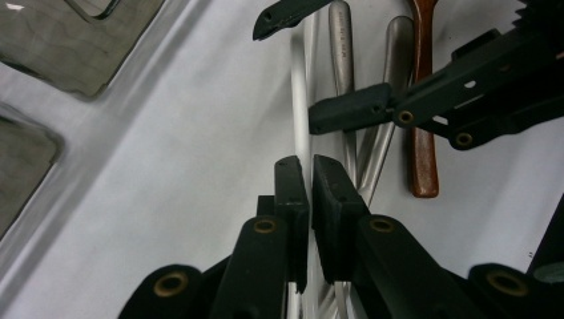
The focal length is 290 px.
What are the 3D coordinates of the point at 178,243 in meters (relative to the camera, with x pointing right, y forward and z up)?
(-0.055, 0.155, -0.045)

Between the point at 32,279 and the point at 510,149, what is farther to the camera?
the point at 510,149

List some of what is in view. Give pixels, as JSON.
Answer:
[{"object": "thin white rod", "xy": [301, 105]}]

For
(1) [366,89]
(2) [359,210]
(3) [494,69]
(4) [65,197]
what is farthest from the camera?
(4) [65,197]

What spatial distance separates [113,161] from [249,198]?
78 millimetres

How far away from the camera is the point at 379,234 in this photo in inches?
2.50

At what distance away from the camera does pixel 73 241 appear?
0.500ft

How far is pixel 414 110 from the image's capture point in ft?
0.39

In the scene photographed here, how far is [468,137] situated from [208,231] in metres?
0.13

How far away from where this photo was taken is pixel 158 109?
0.16 metres

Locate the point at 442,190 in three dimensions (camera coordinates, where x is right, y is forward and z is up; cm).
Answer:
(9.2, 16.5, -1.8)

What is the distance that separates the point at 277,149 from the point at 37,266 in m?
0.14

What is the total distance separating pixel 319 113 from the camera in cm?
13.8

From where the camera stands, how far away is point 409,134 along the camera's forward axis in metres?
0.17

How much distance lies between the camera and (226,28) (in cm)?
17.0

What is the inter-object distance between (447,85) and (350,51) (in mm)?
75

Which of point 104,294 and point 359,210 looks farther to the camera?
point 104,294

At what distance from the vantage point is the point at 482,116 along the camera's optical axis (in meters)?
0.11
